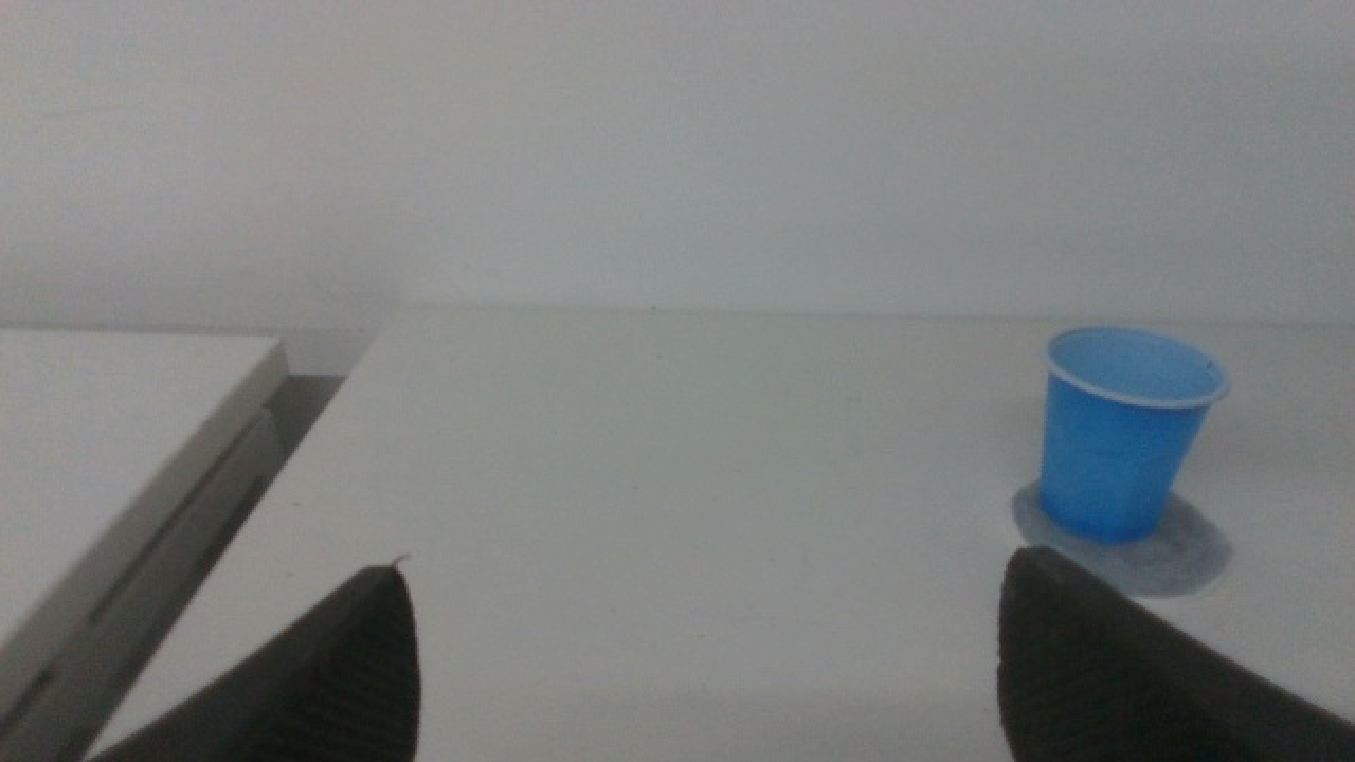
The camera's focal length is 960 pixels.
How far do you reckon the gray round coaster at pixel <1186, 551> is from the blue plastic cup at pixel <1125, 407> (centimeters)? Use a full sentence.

Measured in 3D, the distance from the gray round coaster at pixel <1186, 551> to the blue plastic cup at pixel <1125, 407> is 8.2 cm.

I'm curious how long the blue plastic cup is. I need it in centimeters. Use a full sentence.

At full length, the blue plastic cup measures close to 9.2 cm.

